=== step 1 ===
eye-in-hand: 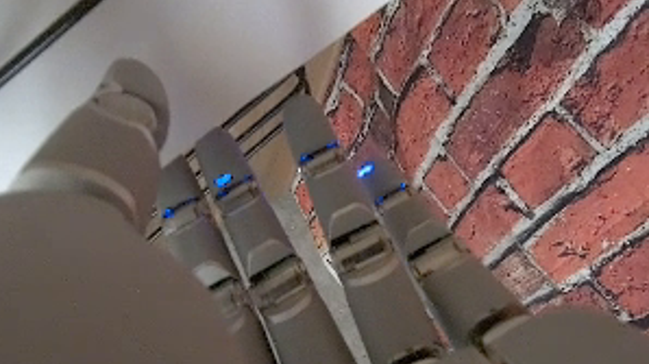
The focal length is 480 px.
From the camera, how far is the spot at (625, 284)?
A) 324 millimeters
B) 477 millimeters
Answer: B
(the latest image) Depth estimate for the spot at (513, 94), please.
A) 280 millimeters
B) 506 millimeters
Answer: B
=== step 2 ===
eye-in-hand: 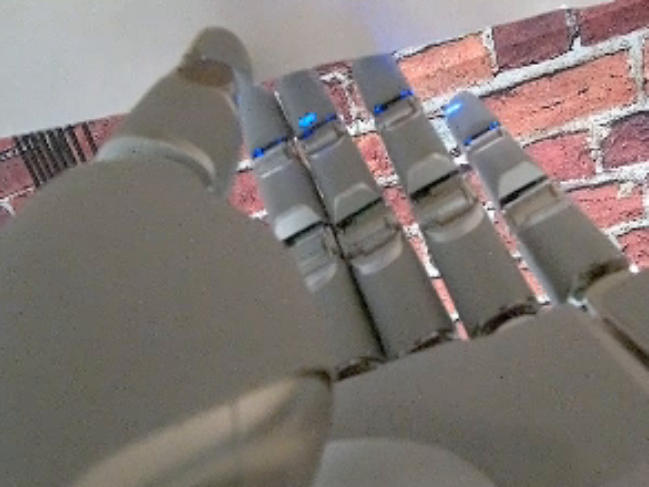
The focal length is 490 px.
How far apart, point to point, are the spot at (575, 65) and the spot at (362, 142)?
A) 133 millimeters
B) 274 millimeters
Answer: B
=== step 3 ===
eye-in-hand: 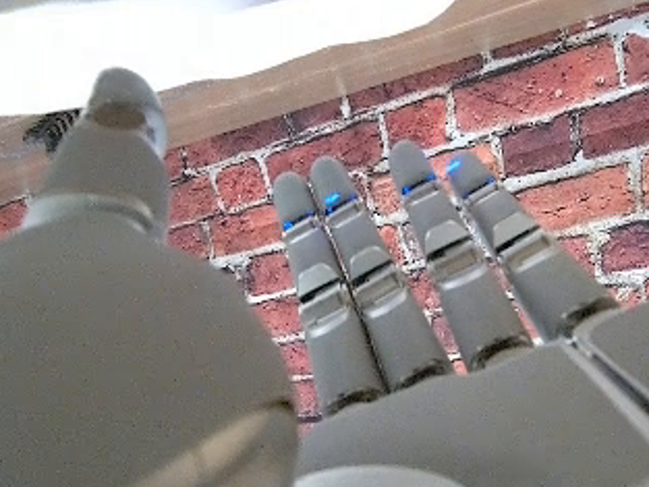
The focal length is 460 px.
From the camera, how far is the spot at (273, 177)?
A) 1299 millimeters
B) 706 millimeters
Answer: B
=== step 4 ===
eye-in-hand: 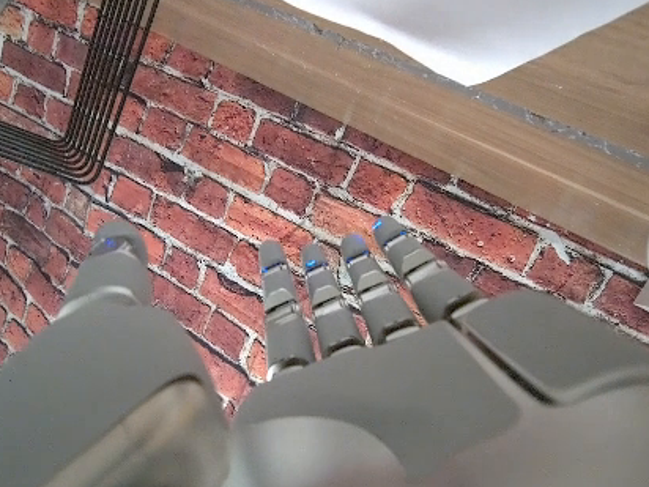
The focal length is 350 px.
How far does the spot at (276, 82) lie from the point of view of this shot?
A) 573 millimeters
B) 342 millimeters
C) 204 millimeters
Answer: A
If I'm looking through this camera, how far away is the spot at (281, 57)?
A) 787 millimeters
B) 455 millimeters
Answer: B
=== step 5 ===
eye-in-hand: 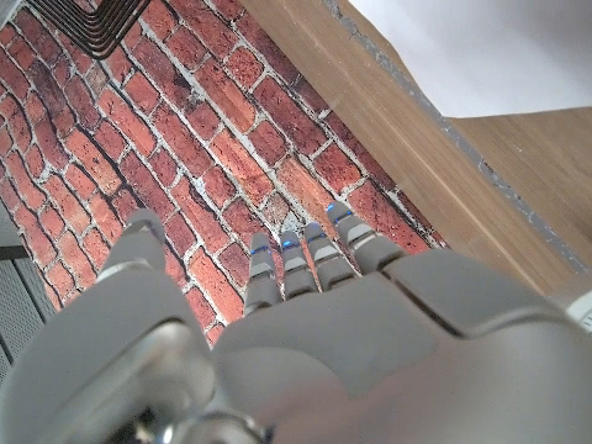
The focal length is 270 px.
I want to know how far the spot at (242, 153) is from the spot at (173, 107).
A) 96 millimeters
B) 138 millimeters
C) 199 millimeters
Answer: C
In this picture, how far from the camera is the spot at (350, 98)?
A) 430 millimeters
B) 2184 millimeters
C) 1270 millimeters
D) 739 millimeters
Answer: A
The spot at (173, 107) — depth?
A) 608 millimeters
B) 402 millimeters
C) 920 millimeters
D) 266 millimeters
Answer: A
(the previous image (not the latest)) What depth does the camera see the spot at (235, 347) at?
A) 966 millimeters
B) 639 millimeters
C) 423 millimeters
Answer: B
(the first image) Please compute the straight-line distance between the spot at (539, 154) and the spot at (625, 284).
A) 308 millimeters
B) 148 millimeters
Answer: B
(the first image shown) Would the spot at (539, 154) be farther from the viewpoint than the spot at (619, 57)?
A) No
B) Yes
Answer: B
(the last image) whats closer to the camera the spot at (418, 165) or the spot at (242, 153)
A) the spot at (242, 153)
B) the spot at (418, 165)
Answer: B
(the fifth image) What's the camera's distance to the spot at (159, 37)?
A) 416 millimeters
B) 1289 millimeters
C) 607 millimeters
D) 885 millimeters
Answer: C
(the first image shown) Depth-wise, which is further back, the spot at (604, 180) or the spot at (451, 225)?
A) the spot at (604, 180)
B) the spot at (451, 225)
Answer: B
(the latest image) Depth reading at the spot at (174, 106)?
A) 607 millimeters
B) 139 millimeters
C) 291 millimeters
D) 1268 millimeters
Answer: A
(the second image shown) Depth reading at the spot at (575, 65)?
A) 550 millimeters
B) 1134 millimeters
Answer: A
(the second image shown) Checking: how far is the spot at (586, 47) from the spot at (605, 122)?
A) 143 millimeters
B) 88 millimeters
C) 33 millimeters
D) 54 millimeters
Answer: B
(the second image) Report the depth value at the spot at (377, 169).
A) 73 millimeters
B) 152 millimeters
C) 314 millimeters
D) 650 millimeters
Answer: D
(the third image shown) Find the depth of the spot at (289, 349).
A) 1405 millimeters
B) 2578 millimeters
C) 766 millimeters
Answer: C
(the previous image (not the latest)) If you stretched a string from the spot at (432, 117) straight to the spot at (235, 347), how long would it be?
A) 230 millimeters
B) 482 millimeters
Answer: B
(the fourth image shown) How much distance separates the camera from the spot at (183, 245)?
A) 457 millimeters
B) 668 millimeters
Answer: B
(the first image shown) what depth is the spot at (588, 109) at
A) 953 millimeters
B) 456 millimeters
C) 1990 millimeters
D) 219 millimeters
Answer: B
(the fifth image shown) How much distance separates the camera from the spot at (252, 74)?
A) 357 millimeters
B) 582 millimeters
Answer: B
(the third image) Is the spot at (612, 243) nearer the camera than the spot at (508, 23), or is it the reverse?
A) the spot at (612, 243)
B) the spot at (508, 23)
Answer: B
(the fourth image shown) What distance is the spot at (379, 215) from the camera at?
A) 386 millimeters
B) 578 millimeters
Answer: B
